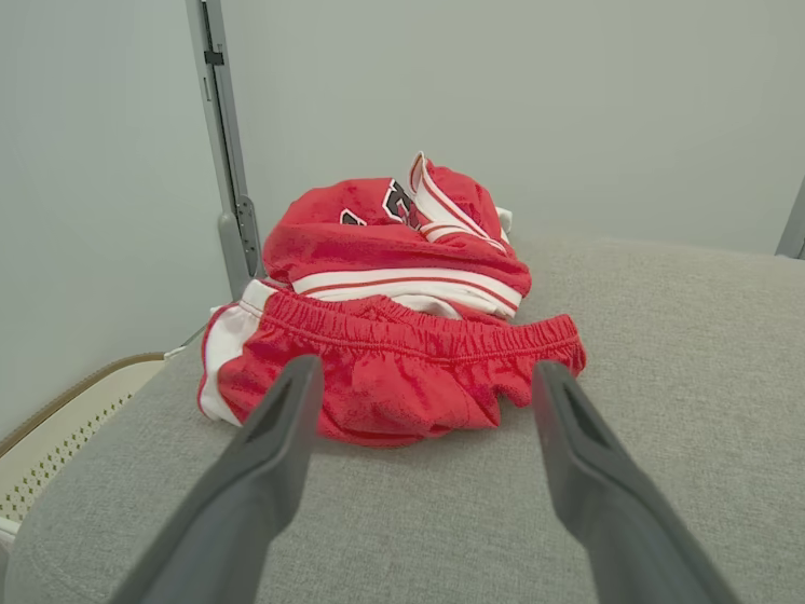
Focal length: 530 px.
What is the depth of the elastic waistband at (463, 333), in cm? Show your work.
Physical size ≈ 17.7 cm
Opposite edges: (261, 313), (579, 345)
Size in pixels = √((579 - 261)² + (345 - 313)²) = 320 px
Depth = focal length × physical size / size in pixels = 530 × 17.7 / 320 = 29.3 cm
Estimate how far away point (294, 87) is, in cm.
89.9
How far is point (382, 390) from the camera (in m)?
0.258
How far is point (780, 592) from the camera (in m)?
0.223
